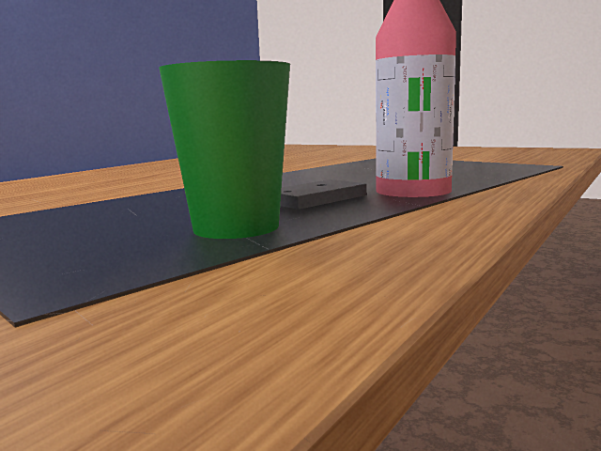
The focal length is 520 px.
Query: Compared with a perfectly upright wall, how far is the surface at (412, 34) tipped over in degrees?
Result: ~2 deg
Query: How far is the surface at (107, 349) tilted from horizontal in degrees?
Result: ~0 deg
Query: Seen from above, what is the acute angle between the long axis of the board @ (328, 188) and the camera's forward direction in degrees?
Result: ~49 deg
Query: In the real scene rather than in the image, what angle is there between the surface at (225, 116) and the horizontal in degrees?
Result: ~83 deg
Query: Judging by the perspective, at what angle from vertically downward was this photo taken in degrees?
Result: ~77 deg
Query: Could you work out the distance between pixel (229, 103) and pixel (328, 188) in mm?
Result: ~162 mm
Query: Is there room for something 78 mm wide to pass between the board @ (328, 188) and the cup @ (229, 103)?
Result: no
